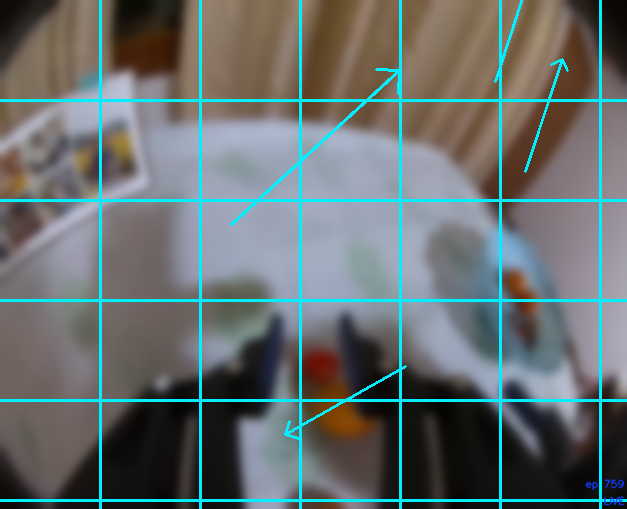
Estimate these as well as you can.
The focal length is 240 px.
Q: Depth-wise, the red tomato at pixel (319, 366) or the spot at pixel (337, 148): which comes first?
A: The red tomato at pixel (319, 366)
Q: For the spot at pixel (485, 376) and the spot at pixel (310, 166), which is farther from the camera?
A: The spot at pixel (310, 166)
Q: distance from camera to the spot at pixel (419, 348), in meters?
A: 0.193 m
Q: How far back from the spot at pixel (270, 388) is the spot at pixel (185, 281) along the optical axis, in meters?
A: 0.099 m
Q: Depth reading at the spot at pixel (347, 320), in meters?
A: 0.111 m
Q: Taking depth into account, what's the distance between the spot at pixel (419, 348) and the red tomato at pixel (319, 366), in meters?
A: 0.103 m
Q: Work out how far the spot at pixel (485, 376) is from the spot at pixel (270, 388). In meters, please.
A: 0.243 m
